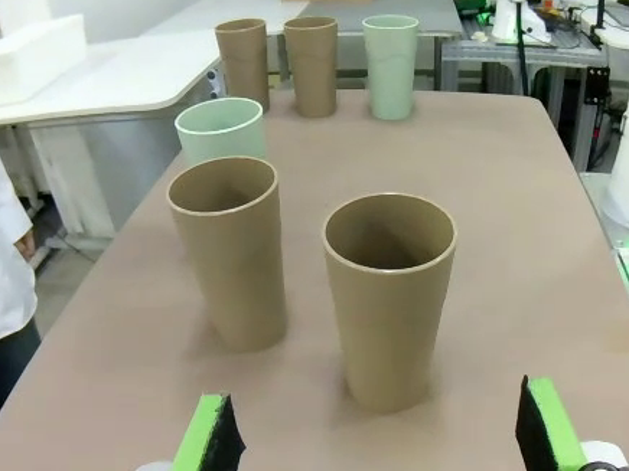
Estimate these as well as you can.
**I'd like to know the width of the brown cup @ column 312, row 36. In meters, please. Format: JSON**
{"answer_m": 0.071}

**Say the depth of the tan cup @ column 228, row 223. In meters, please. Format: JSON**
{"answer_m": 0.369}

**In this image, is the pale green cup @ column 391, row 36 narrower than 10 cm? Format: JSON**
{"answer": true}

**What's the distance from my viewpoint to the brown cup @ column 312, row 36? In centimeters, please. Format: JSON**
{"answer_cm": 77.7}

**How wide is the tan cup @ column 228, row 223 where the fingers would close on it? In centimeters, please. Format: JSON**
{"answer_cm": 7.2}

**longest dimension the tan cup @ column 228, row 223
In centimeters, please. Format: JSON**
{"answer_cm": 17.1}

